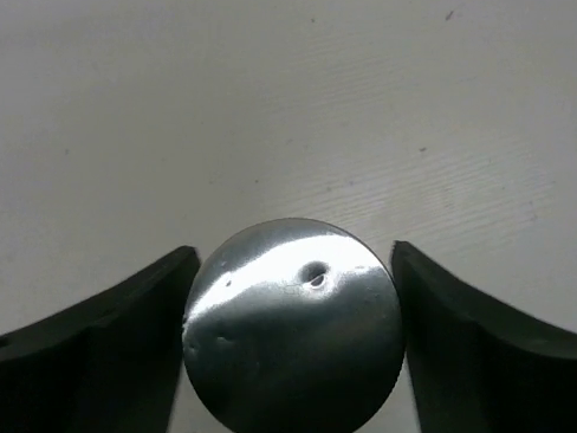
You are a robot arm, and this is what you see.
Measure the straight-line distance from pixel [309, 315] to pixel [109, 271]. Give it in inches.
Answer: ~8.0 inches
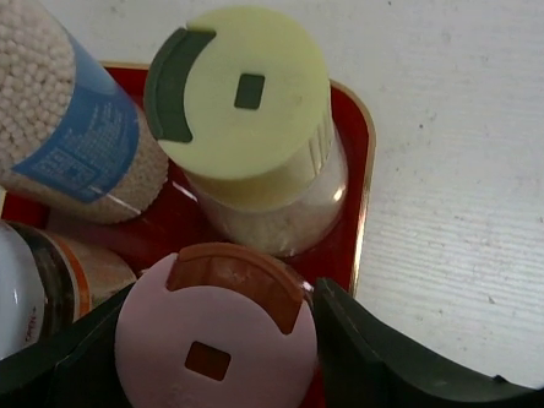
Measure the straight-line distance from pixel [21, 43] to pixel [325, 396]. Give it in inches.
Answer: ~4.8 inches
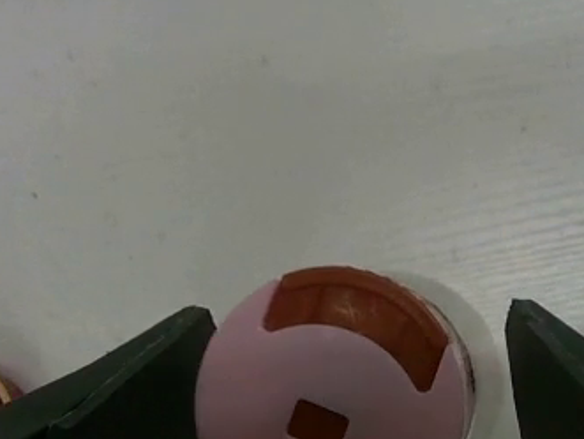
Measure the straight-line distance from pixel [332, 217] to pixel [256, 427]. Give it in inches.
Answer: ~4.8 inches
